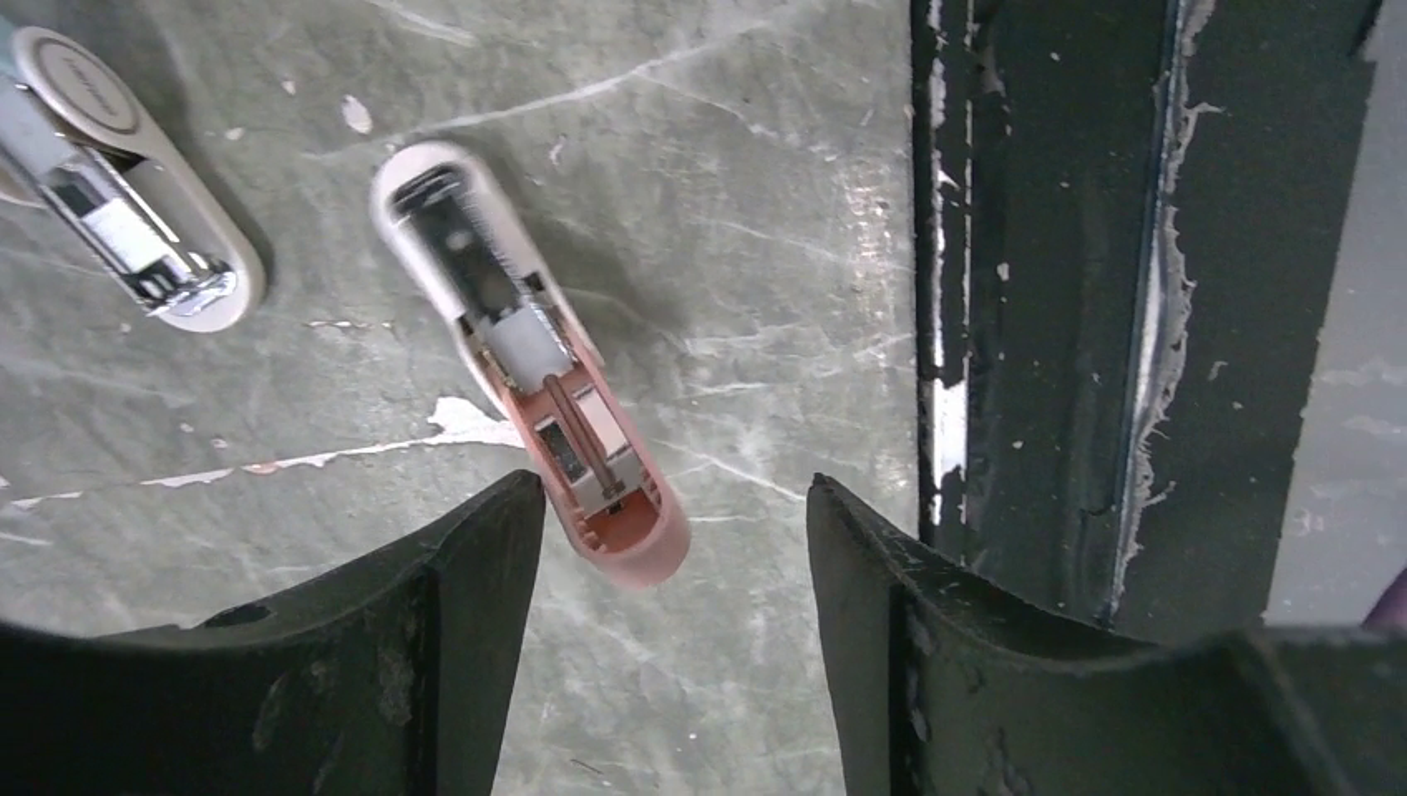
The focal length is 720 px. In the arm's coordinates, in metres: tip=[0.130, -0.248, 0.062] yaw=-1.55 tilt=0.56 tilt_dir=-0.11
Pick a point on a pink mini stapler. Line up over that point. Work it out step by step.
Pink mini stapler: at (452, 231)
Going straight down, the gripper lands at: (665, 400)
Error right in the image ≈ -0.050 m
Error up in the image ≈ 0.048 m
Image right, in the arm's axes = (cos(yaw), sin(yaw)) = (cos(-1.55), sin(-1.55)) = (0.021, -1.000)
Image up, in the arm's axes = (-sin(yaw), cos(yaw)) = (1.000, 0.021)
Move = error right · image right + error up · image up = -0.050 · (0.021, -1.000) + 0.048 · (1.000, 0.021) = (0.047, 0.051) m
Target = tip + move = (0.130, -0.248) + (0.047, 0.051) = (0.177, -0.197) m
Distance to move = √(0.047² + 0.051²) = 0.069 m
Lined up before the move (within 0.02 m)? 0.069 ≥ 0.02, so no
